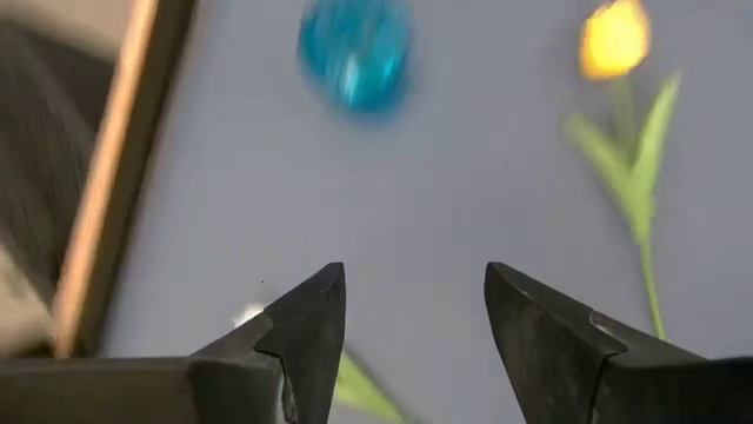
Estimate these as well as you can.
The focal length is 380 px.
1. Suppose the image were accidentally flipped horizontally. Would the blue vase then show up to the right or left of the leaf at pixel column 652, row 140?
Right
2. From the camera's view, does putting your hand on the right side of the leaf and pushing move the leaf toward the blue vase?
Yes
